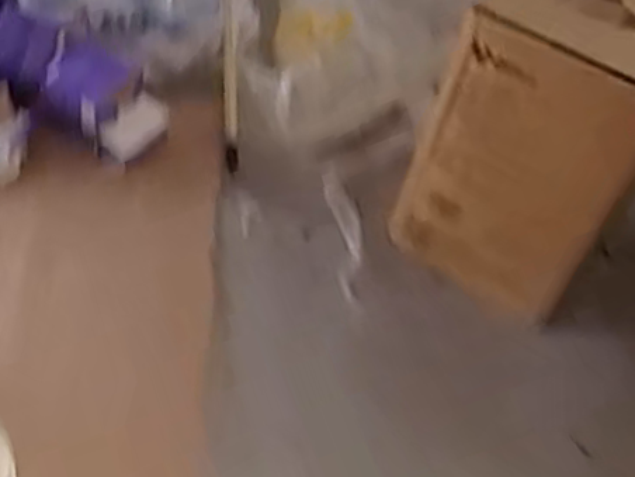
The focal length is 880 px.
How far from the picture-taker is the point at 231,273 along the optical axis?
1.082 metres

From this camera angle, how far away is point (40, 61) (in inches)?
44.31

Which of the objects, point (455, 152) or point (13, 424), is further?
point (455, 152)

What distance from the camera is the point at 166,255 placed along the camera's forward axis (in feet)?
3.574

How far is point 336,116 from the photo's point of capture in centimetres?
126.8

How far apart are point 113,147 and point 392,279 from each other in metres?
0.390

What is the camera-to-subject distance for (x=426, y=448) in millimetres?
978

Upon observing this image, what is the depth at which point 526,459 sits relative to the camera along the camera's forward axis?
99.5 centimetres

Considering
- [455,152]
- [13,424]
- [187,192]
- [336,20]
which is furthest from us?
[336,20]

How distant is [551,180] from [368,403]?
0.961ft

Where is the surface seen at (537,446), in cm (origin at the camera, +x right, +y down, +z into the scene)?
(21.6, 21.7, 100.6)

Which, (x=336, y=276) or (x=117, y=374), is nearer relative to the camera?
(x=117, y=374)

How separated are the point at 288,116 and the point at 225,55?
13.3cm

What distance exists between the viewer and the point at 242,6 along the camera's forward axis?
4.257 feet

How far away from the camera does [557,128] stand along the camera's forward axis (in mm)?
907

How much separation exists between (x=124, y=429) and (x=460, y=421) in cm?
35.9

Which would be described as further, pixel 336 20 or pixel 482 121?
pixel 336 20

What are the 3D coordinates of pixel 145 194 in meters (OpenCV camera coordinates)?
(-0.229, -0.057, 1.134)

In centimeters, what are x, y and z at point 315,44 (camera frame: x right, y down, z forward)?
(-1.3, -28.4, 131.5)

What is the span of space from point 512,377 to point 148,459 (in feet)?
1.363

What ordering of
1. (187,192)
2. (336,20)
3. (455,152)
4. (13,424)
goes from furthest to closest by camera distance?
(336,20), (187,192), (455,152), (13,424)

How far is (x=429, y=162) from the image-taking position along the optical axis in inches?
40.67

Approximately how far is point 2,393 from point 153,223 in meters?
0.311
